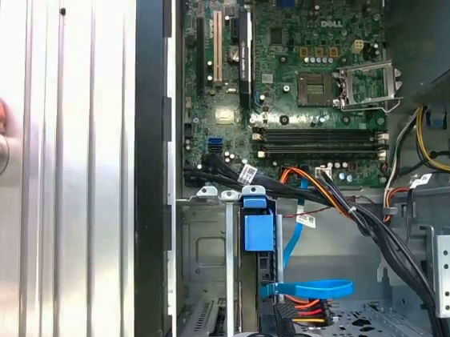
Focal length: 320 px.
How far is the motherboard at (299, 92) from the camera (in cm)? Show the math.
Physical size ≈ 24.2 cm
Endpoints: (185, 91), (389, 94)
Apparent size = √((389 - 185)² + (94 - 91)²) = 204 px
Depth = focal length × physical size / apparent size = 320 × 24.2 / 204 = 38.0 cm
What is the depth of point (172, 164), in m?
0.22
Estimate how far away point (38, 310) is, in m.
0.38
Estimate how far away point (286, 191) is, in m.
0.32
